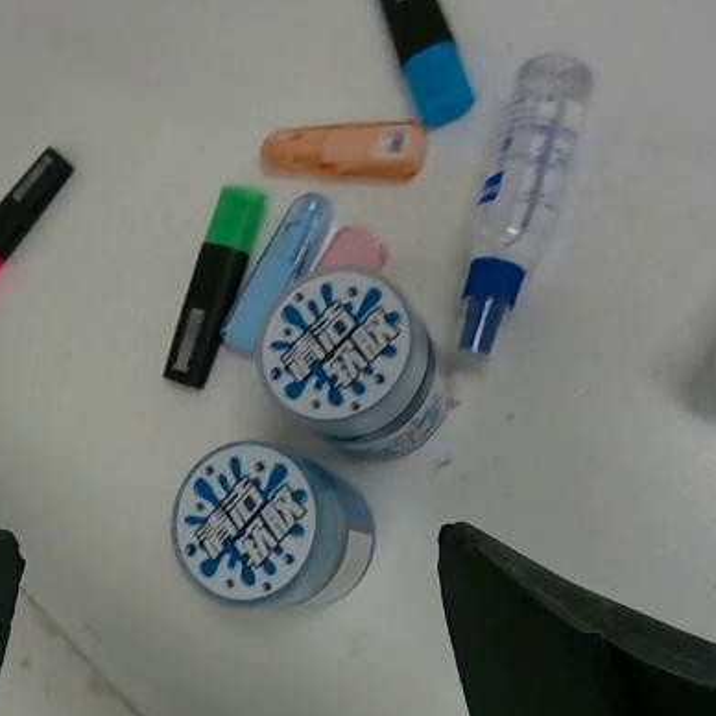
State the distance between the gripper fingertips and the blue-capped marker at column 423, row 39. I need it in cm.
Around 29.8cm, I'd say.
